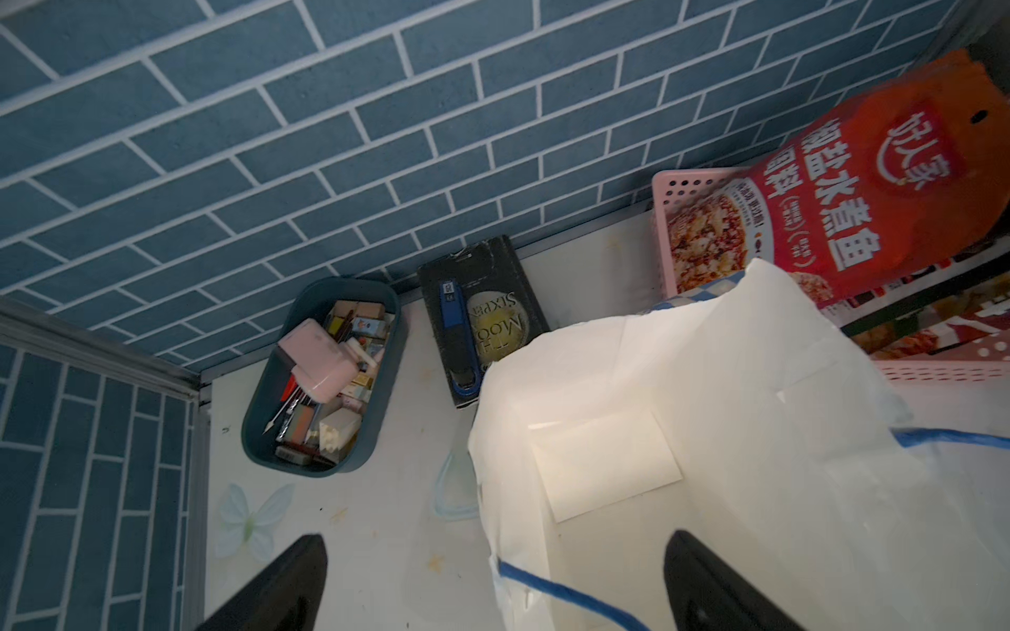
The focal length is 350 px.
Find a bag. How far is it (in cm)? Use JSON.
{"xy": [885, 189], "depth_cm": 30.3}
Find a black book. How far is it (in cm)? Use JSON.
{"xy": [506, 318], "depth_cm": 48.6}
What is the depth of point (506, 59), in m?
0.333
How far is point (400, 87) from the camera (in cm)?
33.1
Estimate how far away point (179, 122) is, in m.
0.305
